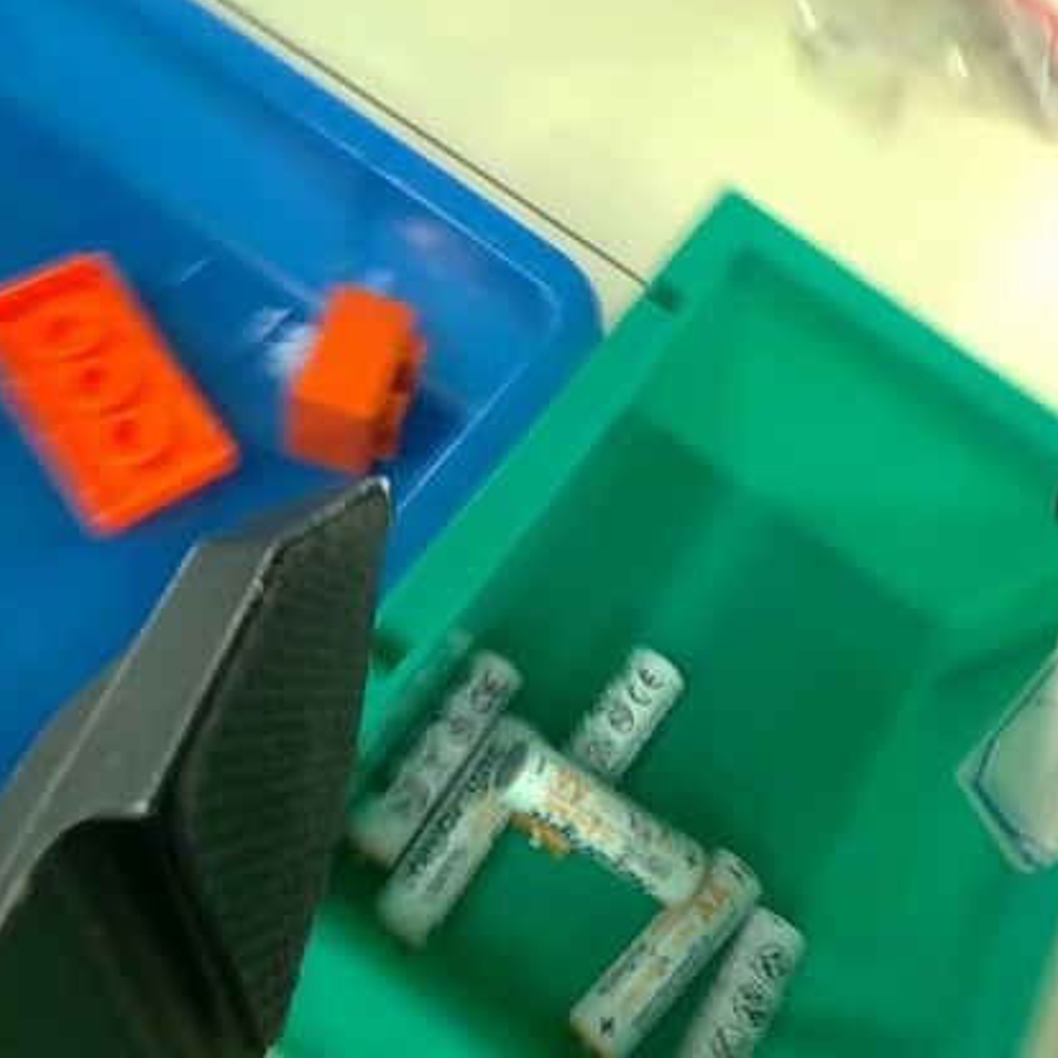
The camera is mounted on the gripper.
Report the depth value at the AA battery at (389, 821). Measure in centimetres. 20.9 cm
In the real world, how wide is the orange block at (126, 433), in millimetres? 35 mm
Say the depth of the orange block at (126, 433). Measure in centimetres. 22.4 cm
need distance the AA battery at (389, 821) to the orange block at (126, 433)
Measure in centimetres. 10.3 cm
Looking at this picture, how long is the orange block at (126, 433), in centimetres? 6.2 cm
